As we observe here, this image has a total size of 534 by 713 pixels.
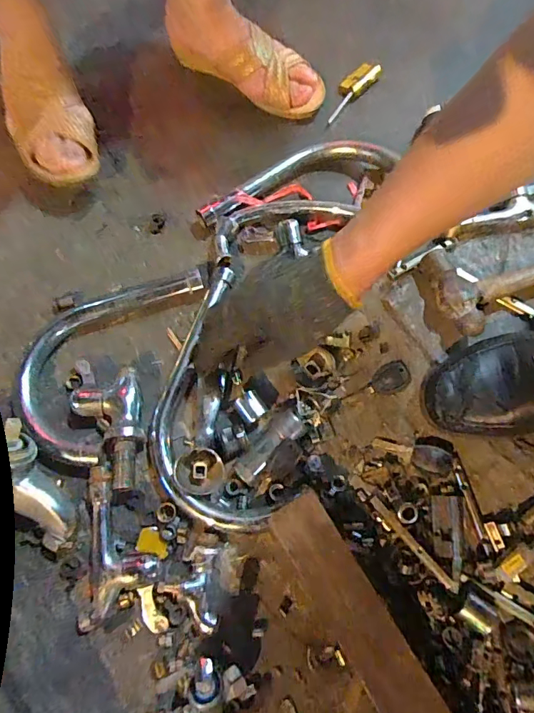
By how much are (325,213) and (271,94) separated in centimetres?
18.6

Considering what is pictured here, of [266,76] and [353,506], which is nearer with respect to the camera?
[353,506]

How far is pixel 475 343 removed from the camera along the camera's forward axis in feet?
1.471

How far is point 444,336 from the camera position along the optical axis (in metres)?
0.467

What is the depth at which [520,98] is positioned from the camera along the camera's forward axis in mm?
267

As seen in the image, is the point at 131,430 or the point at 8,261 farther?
the point at 8,261

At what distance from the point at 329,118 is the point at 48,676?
0.679m

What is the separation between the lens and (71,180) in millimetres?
523

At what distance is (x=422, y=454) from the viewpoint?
445 millimetres

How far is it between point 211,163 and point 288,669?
570mm

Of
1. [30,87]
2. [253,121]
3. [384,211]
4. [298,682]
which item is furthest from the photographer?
[253,121]

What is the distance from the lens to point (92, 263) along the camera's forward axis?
21.00 inches

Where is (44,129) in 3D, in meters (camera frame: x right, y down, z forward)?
(-0.257, -0.262, 0.515)

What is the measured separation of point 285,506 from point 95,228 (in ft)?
1.305

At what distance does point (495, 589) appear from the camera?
410 millimetres

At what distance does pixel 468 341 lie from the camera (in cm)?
45.1

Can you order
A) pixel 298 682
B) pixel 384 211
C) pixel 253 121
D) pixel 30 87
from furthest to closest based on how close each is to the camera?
pixel 253 121 > pixel 30 87 > pixel 298 682 > pixel 384 211

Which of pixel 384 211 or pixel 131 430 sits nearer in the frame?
pixel 384 211

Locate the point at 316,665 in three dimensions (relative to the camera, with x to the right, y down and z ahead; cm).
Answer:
(4.5, 27.8, 40.1)

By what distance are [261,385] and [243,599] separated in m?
0.208

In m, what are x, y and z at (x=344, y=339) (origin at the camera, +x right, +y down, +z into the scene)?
(0.085, -0.018, 0.491)

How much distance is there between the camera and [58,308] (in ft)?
1.664

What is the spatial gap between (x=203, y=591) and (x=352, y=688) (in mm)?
155
